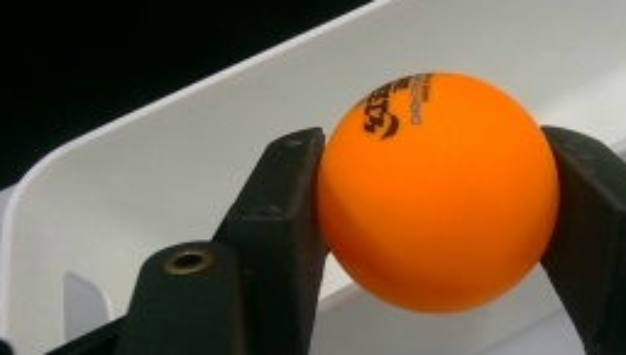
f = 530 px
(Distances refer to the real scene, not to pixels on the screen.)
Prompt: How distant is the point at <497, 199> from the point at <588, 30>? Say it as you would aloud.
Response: seven inches

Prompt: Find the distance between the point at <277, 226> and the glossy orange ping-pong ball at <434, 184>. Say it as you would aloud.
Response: one inch

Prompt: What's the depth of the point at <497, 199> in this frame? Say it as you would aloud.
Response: three inches

